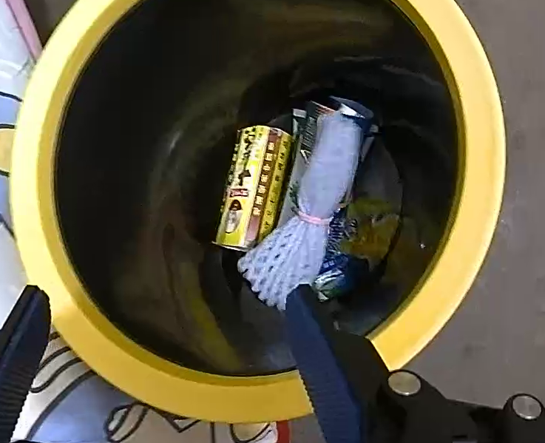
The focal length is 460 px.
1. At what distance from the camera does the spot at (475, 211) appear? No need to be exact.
roughly 18 centimeters
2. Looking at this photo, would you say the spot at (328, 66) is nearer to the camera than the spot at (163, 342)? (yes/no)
no
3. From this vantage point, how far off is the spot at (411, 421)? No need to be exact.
roughly 8 centimeters
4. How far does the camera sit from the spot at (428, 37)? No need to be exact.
roughly 20 centimeters
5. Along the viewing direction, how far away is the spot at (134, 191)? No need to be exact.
roughly 35 centimeters
